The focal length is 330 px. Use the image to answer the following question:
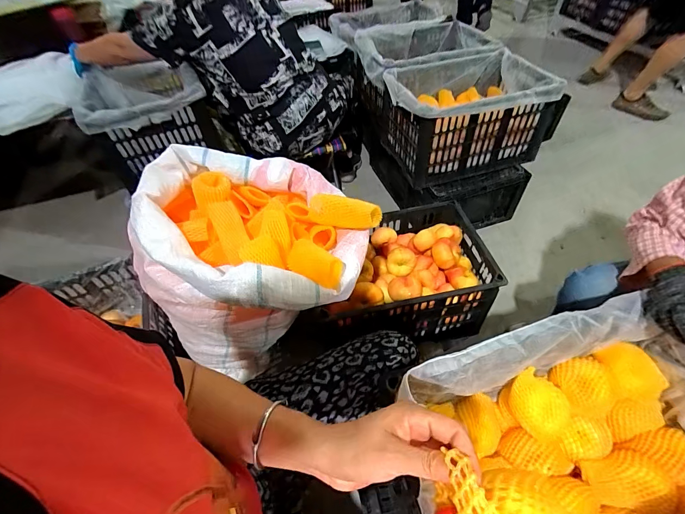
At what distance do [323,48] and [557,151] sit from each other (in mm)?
1250

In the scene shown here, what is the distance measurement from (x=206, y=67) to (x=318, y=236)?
30.84 inches

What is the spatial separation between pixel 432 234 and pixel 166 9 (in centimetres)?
99.4

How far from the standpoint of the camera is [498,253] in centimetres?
127.4

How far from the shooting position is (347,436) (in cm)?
26.0

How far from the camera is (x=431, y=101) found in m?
1.20

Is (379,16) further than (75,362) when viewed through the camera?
Yes

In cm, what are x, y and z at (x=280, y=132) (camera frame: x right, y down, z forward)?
(-21.4, -42.9, 113.2)

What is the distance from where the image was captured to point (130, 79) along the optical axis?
50.93 inches

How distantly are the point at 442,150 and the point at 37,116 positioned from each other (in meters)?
1.38

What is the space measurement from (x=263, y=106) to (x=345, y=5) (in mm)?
1869

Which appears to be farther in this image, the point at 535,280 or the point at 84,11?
the point at 84,11

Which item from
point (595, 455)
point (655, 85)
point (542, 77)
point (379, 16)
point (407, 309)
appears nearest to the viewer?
point (595, 455)

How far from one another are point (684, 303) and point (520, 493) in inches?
17.29

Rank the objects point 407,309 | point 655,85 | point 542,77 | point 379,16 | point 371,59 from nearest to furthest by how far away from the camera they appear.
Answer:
point 407,309
point 542,77
point 371,59
point 379,16
point 655,85

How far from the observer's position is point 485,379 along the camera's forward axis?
49.5 centimetres

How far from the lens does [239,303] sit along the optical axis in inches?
20.61

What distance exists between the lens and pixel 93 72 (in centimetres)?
118.7

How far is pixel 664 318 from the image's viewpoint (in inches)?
19.30

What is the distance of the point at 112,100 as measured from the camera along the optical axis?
1191mm

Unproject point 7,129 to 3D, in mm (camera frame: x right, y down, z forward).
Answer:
(-1117, -425, 1093)

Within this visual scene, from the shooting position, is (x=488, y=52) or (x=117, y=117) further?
(x=488, y=52)

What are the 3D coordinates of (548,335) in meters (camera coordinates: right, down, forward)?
(0.317, 0.121, 0.503)
